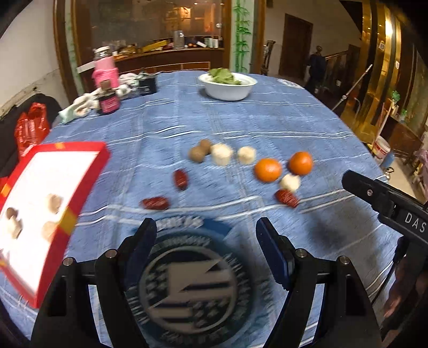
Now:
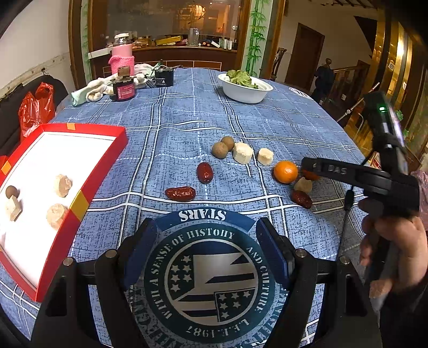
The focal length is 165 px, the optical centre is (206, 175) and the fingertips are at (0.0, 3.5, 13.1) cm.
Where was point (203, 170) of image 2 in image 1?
[177, 178]
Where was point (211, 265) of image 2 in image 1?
[186, 273]
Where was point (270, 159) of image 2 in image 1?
[250, 158]
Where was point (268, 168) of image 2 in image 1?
[248, 168]
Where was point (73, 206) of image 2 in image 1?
[62, 222]
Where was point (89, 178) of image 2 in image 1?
[74, 194]
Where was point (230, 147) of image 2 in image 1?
[207, 150]
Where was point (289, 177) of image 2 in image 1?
[271, 175]
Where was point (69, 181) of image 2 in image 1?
[58, 199]
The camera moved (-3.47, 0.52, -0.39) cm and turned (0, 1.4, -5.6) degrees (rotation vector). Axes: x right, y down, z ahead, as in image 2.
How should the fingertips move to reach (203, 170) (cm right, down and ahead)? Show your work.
Match in image 1: (177, 178)
Lens distortion: small
Corrected for the turn = (177, 178) rotated by (0, -1.4, 5.6) degrees = (173, 175)
Shift in x = 173 - 203 = -30 px
Pixels from centre = 173 - 206 = -33 px
Depth = (focal length * move right - pixels from centre * move ahead) / shift = (165 * (-3.47) - (-33) * (-0.39)) / (-30) = (-572.55 - 12.87) / (-30) = -585.42 / (-30) = 19.5 cm
Right of the camera = (x - centre x) * depth / focal length = (203 - 206) * 19.5 / 165 = -0.4 cm
Down from the camera = (y - centre y) * depth / focal length = (170 - 175) * 19.5 / 165 = -0.6 cm
From the fingertips = (right, down, depth) - fingertips = (-0.4, -0.6, 19.5) - (0.0, 3.5, 13.1) = (-0.4, -4.1, 6.4) cm
Between the fingers? no
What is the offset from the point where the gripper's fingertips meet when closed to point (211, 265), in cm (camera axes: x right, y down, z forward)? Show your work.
Match in image 1: (186, 273)
Lens distortion: too large to triangulate
Estimated depth: about 13.4 cm
Right of the camera: about 0.5 cm
Down from the camera: about 8.1 cm
From the fingertips = (right, down, depth) - fingertips = (0.5, 8.1, 13.4) - (0.0, 3.5, 13.1) = (0.5, 4.6, 0.3) cm
Between the fingers? no
